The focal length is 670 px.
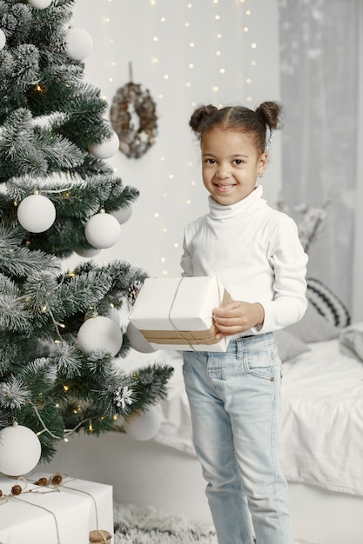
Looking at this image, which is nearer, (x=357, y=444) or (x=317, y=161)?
(x=357, y=444)

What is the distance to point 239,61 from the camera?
340 cm

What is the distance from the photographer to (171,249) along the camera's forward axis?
2.92 meters

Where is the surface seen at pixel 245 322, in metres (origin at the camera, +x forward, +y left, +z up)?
(1.33, -0.13, -0.10)

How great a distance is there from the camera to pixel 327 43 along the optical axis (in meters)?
4.15

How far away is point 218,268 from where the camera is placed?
1.49 metres

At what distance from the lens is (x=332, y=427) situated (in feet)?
6.22

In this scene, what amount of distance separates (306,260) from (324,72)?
3007 millimetres

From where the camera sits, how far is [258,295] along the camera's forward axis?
4.75ft

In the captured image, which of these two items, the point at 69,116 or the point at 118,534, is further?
the point at 118,534

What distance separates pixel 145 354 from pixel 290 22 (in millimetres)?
2634

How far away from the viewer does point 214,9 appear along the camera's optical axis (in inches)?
124

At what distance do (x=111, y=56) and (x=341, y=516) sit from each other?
6.02 feet

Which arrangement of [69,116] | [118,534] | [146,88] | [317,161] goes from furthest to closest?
[317,161], [146,88], [118,534], [69,116]

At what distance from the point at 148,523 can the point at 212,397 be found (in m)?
0.77

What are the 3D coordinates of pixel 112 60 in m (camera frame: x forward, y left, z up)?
(2.61, 0.27, 0.82)

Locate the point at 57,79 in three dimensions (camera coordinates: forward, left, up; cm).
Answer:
(157, 29, 45)

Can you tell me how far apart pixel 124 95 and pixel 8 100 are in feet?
3.77

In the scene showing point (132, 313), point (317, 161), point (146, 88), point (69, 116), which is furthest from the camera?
point (317, 161)

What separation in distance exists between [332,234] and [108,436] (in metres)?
2.40

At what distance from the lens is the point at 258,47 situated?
356 cm

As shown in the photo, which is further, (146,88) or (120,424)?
(146,88)

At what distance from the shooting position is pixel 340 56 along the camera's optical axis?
13.6 feet
